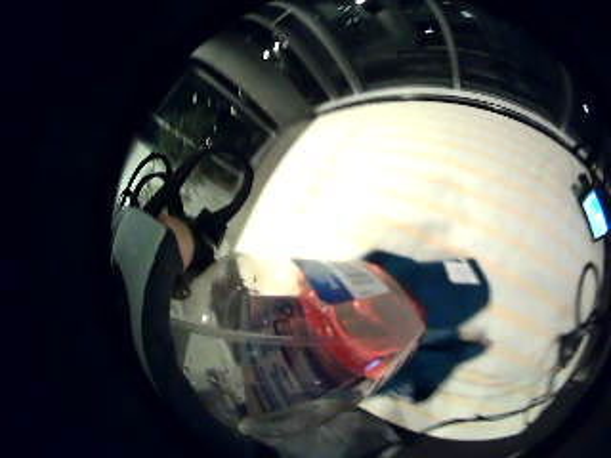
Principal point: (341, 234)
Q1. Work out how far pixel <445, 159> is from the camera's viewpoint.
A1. around 25.3 centimetres

